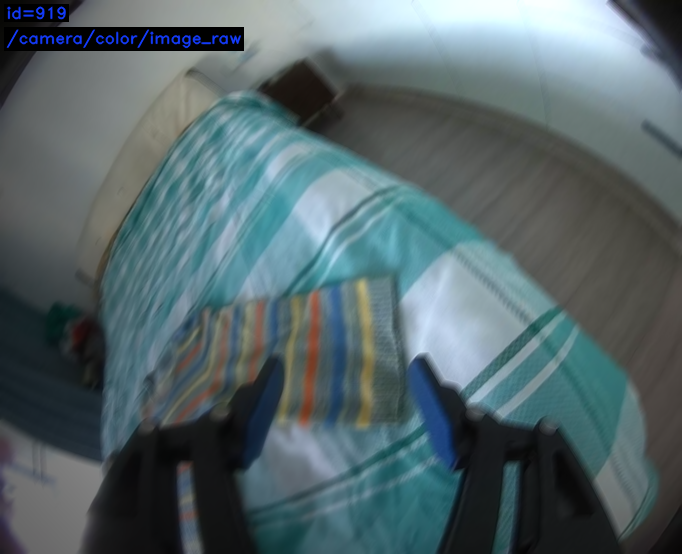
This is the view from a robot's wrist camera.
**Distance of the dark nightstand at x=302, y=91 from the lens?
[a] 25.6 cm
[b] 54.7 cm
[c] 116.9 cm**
c

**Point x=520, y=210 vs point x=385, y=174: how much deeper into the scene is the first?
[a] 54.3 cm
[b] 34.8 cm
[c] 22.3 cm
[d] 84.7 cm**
b

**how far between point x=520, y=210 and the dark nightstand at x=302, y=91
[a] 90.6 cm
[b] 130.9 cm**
b

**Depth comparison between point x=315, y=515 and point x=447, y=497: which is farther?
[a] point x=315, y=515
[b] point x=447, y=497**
a

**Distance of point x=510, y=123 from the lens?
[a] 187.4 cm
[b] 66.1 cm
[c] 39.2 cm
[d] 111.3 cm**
b

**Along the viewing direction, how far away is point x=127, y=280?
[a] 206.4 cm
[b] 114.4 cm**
b

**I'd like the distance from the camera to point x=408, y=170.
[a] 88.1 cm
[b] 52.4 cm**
a

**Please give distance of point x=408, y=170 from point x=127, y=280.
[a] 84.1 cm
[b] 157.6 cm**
b

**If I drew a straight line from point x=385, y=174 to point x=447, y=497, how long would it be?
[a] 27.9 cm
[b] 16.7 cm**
a

